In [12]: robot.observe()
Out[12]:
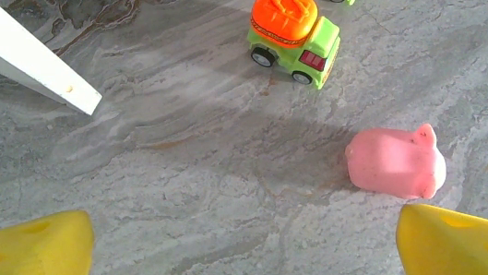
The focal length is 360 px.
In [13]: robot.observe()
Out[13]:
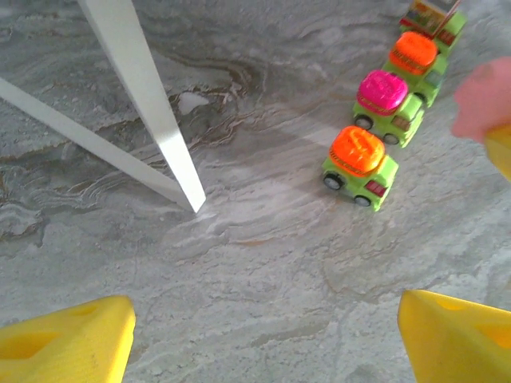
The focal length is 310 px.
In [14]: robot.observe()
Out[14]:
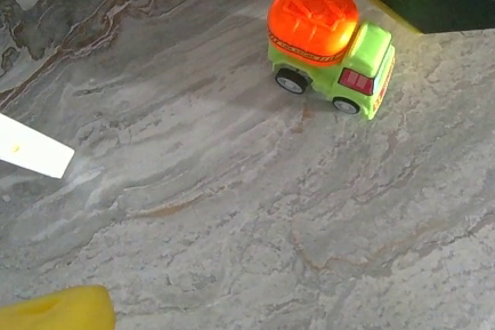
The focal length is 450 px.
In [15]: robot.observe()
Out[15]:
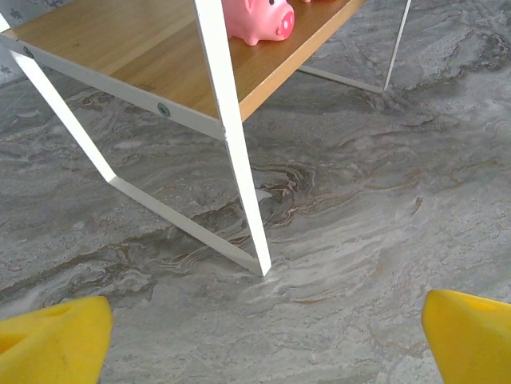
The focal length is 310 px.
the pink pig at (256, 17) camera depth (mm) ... 158
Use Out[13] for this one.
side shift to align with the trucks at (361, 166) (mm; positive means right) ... +58
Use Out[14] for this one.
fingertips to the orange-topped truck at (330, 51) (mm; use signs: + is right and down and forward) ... (+6, -33, +78)
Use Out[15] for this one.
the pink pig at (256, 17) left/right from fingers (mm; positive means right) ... -4
